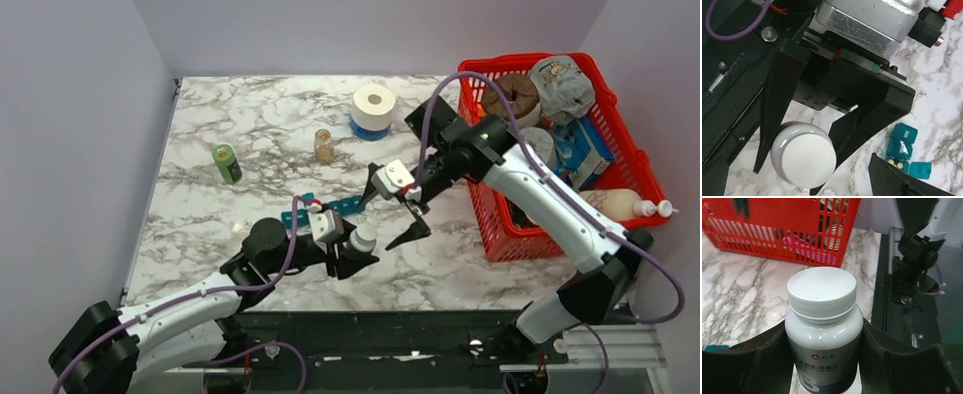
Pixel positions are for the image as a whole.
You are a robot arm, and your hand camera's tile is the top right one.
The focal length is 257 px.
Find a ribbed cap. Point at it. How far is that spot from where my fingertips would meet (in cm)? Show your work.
Where the fingertips would meet: pixel (796, 165), depth: about 14.9 cm
Ribbed cap: pixel (802, 152), depth: about 17.6 cm
Forward = object depth - fingertip depth = 17.6 - 14.9 = 2.7 cm
Right of the fingertips: about 0.3 cm
Down from the fingertips: about -0.5 cm
Distance = sqrt(forward^2 + right^2 + down^2) = sqrt(2.7^2 + 0.3^2 + (-0.5)^2) = 2.8 cm
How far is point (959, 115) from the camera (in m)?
0.498
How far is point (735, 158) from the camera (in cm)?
40.8
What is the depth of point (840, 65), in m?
0.171
